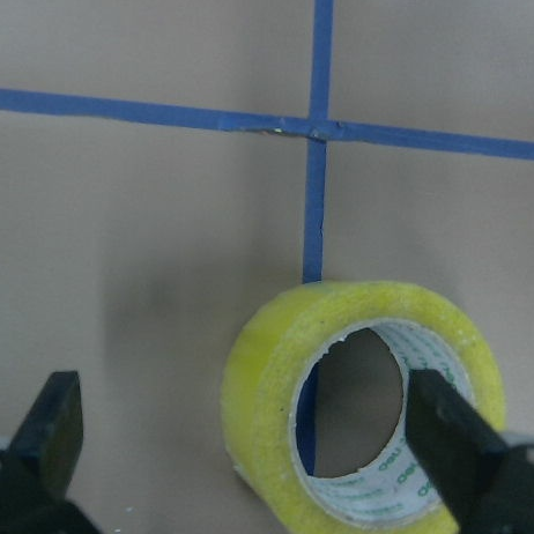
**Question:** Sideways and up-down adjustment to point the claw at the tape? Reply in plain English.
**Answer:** Translate 66 mm to the right and 79 mm down.

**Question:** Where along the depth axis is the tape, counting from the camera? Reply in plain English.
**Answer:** Close to 232 mm.

